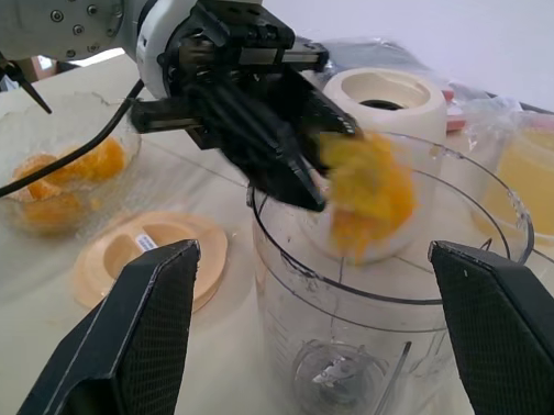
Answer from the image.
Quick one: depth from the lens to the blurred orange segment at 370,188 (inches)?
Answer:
Roughly 6 in.
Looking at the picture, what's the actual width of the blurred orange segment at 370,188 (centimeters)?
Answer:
Looks like 3 cm.
